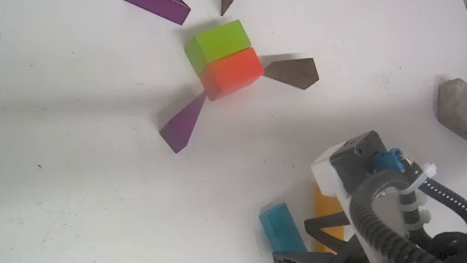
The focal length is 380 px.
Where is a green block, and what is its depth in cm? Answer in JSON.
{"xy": [222, 42], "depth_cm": 38.6}
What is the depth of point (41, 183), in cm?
31.0
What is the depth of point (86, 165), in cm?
32.9
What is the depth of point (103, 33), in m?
0.361
